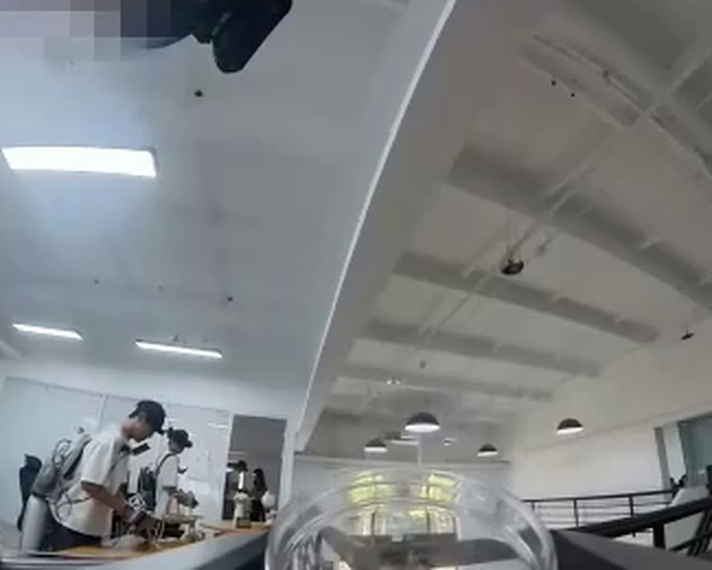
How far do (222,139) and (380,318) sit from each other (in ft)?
9.98

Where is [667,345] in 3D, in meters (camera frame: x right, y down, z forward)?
(5.197, 0.713, 4.149)

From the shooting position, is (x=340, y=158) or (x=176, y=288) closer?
(x=340, y=158)

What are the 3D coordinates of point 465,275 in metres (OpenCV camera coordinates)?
(1.275, -0.147, 3.848)

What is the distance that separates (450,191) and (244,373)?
4253 mm

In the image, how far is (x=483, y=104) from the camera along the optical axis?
89.3cm

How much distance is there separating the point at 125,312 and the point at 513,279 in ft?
19.09

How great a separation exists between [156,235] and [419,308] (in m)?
3.34

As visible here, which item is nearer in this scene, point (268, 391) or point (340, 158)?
point (340, 158)

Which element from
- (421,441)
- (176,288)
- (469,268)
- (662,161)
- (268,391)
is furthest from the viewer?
(421,441)

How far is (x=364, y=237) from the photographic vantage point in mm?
1387

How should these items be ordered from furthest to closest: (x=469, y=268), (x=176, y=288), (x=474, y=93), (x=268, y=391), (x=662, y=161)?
(x=268, y=391) > (x=176, y=288) > (x=469, y=268) > (x=662, y=161) > (x=474, y=93)

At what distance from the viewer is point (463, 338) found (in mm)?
5025

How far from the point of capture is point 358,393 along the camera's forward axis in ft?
20.96

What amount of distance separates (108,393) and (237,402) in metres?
2.18

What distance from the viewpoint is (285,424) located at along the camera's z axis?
5.09 metres

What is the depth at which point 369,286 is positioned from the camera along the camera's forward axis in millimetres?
1651

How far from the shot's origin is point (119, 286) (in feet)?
15.01

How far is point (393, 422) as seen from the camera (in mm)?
6894

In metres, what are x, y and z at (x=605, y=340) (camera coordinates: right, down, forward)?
(4.119, 0.738, 4.580)

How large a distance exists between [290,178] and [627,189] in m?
2.97

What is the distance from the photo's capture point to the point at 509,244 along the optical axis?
10.940 ft

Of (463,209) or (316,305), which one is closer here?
(463,209)
